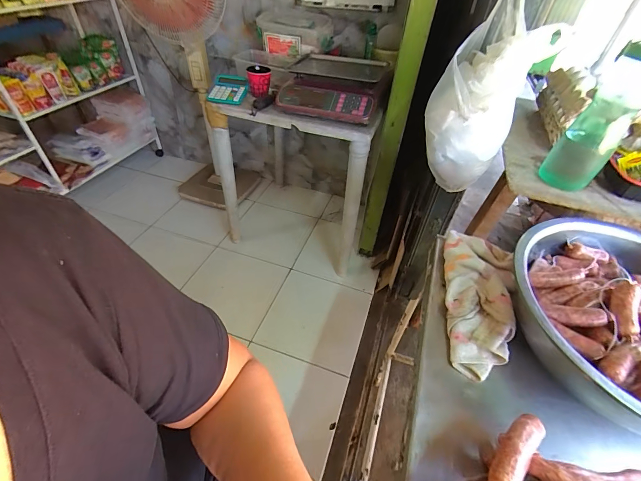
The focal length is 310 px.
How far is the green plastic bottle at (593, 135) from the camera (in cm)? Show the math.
Edge pixels: (618, 98), (554, 188)
Physical size ≈ 20.6 cm
Size in pixels = √((618 - 554)² + (188 - 98)²) = 110 px
Depth = focal length · physical size / size in pixels = 310 · 20.6 / 110 = 58.1 cm
